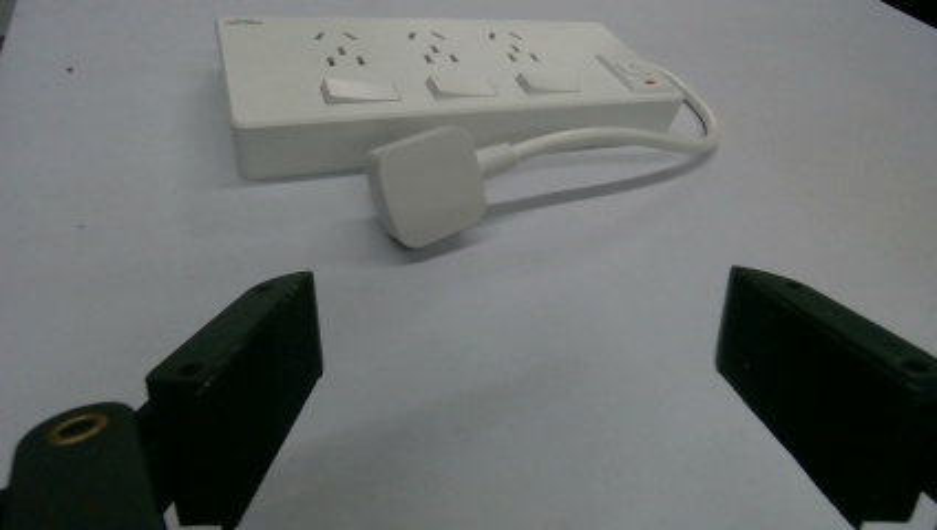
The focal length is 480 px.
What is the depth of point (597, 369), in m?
0.155
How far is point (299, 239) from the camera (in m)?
0.170
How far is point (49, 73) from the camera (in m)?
0.205
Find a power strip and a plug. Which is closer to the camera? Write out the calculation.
Power strip: pixel (343, 82), depth ≈ 19.1 cm
Plug: pixel (425, 171), depth ≈ 16.1 cm
Compare the depths: 16.1 < 19.1
Answer: plug
